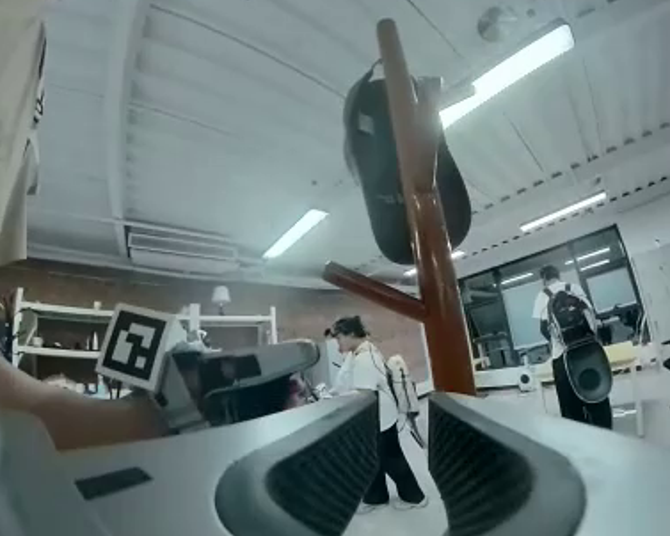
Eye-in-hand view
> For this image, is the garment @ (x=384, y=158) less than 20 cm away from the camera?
No
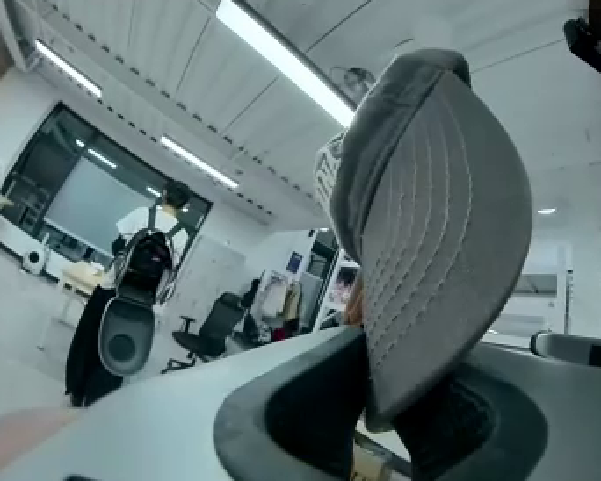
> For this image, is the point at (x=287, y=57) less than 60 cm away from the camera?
No
